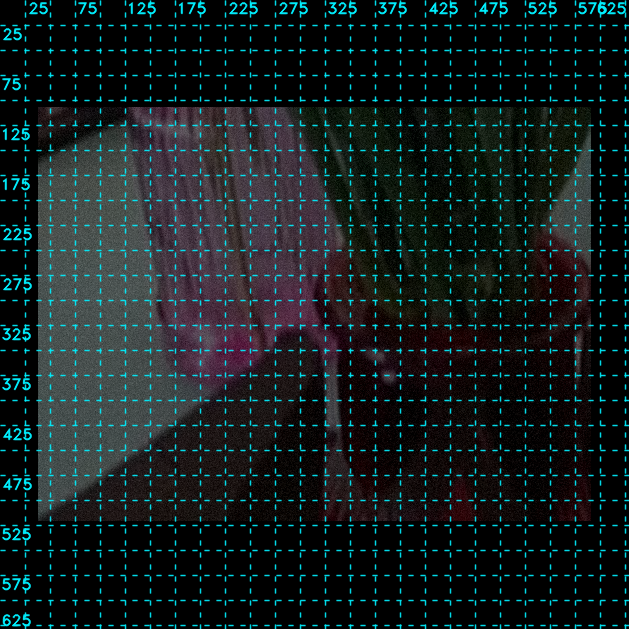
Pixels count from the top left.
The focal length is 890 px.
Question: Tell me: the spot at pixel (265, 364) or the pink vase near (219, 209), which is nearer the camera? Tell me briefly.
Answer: The spot at pixel (265, 364) is in front.

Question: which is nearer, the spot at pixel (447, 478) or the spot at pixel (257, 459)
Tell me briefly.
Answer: The spot at pixel (257, 459) sits closer.

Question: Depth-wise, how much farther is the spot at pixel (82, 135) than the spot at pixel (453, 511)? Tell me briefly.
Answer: About 38.8 centimeters.

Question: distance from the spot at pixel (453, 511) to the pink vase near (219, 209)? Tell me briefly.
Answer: approx 17.5 centimeters

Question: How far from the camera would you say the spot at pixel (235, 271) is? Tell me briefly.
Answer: 26.8 centimeters from the camera.

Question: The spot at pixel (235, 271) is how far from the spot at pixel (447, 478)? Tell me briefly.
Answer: That's roughly 17.9 centimeters.

